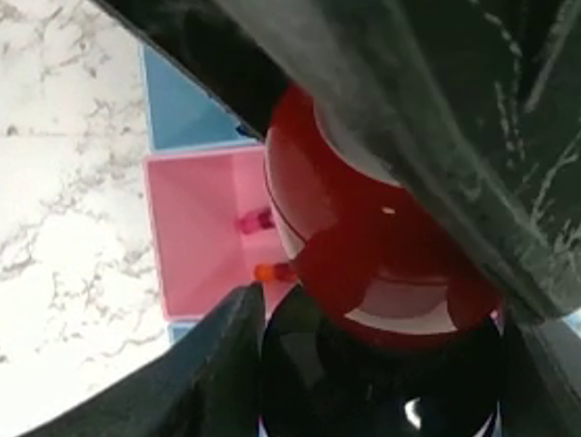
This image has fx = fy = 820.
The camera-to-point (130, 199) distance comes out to 47.0 cm.
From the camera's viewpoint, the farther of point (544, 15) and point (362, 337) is point (362, 337).
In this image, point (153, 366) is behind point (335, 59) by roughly 5.4 cm.
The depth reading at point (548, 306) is 8.9 cm.
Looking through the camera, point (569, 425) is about 8.1 cm away.
